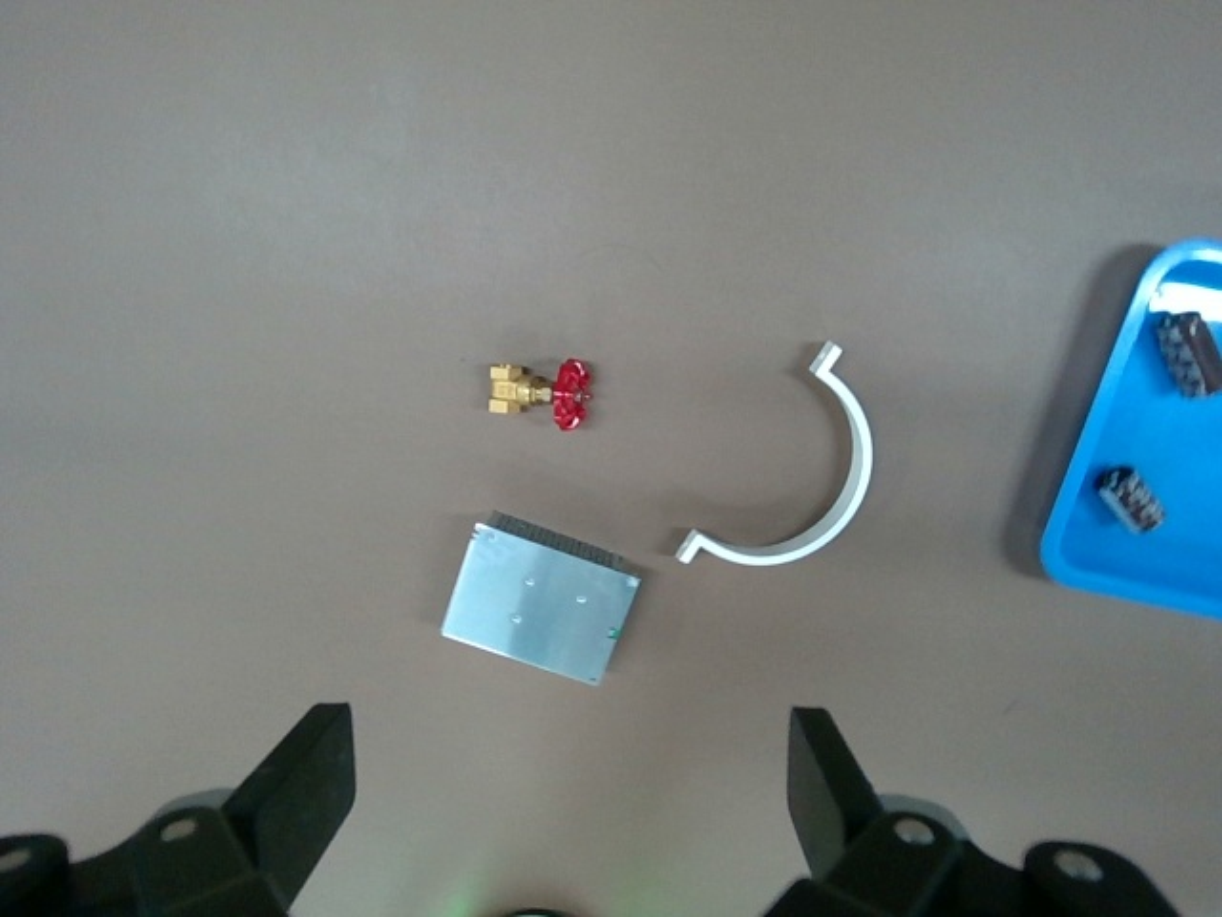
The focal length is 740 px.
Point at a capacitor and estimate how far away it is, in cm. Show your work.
Pixel: (1133, 499)
Edge pixels: (1106, 471), (1155, 527)
Span in the image = sqrt((1155 - 1106)^2 + (527 - 471)^2) = 74 px
Actual span: about 5.5 cm
Distance from the camera = focal length * actual span / span in the image = 740 * 5.5 / 74 = 55.0 cm
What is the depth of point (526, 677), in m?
0.62
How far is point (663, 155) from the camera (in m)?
0.52
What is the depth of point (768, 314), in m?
0.55
